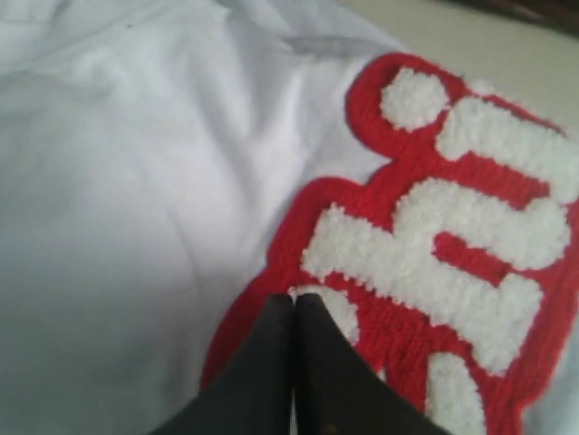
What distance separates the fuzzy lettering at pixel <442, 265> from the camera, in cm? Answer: 15.4 cm.
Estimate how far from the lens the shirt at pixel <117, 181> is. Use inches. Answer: 6.5 in.
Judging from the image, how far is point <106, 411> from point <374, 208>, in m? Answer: 0.107 m.
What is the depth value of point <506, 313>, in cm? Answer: 14.9 cm.
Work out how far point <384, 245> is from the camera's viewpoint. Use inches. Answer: 6.1 in.
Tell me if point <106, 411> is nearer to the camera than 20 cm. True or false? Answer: True.
